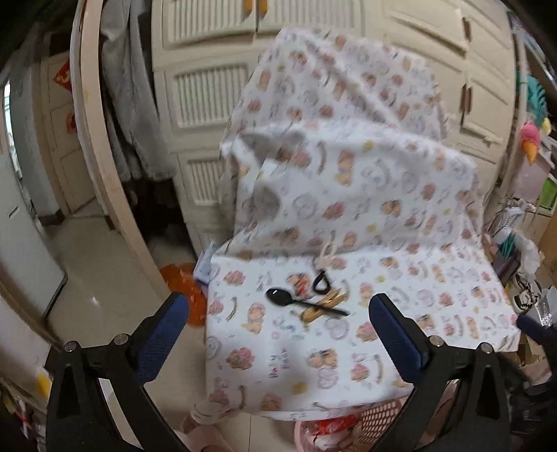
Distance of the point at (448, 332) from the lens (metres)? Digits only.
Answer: 0.219
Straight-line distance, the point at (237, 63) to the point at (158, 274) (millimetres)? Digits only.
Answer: 576
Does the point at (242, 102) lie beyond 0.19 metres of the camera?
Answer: yes
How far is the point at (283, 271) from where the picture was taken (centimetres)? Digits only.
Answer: 33.6
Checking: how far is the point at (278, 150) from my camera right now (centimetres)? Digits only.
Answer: 28.1
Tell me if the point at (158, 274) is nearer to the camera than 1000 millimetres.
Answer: yes
